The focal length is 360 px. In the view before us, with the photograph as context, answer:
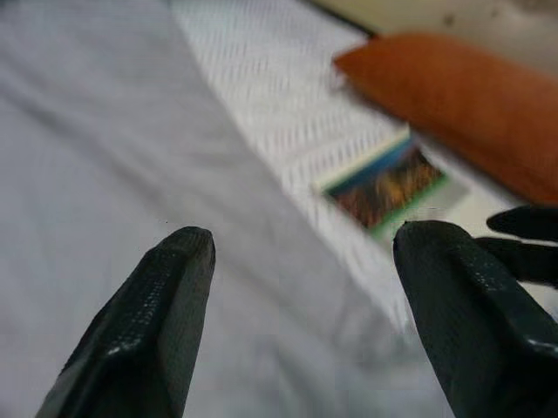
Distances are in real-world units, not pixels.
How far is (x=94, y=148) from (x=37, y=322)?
0.673 ft

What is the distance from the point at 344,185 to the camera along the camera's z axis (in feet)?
1.498

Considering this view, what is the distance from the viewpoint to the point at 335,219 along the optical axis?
1.353 feet

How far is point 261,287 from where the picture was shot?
0.281 meters

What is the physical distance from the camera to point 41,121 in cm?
41.0

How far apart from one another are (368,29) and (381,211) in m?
0.609

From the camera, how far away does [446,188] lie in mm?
492

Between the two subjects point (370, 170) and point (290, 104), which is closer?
point (370, 170)

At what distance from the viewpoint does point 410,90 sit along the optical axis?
0.529m

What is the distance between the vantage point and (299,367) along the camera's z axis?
0.764 ft

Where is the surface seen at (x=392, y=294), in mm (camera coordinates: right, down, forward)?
(112, 88, 356)

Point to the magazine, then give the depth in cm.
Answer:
[388, 186], 47.0 cm

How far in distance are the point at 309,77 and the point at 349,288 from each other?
0.451m

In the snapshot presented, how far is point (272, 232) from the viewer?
13.48 inches

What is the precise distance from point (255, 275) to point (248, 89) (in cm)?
40.3

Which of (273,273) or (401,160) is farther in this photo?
(401,160)

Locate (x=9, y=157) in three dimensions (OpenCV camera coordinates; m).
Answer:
(-0.290, -0.054, 0.368)
